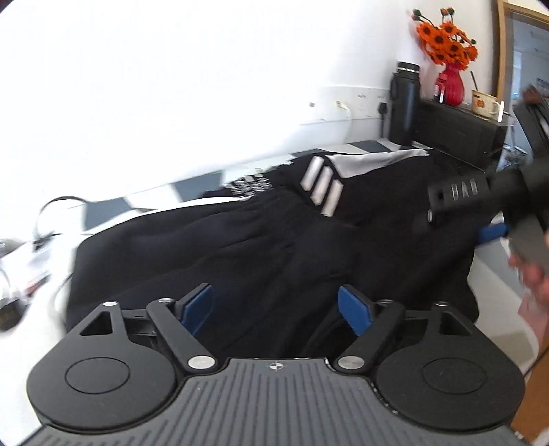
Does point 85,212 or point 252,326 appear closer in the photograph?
point 252,326

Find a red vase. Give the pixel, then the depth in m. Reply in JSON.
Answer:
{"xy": [450, 86], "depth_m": 0.584}

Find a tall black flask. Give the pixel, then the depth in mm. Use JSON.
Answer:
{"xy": [405, 103], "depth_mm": 583}

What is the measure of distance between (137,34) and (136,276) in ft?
1.254

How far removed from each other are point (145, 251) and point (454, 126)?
0.815 m

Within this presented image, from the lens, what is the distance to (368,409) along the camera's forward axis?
42 millimetres

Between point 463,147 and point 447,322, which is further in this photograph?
point 463,147

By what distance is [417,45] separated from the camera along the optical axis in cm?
57.4

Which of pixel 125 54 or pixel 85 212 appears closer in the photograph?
pixel 125 54

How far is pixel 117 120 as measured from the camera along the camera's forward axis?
1.134 ft

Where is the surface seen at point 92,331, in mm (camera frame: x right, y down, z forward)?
(-66, 38, 69)

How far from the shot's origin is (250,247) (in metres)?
0.252

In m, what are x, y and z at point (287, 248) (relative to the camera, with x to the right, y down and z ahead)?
(0.012, 0.021, 0.256)

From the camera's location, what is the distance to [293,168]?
32.6cm

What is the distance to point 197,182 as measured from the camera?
435 mm

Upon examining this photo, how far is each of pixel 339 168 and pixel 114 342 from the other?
32.5cm

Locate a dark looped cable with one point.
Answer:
(66, 198)

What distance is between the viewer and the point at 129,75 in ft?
1.039

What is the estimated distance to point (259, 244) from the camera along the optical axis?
25.6cm

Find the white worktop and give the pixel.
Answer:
(34, 354)
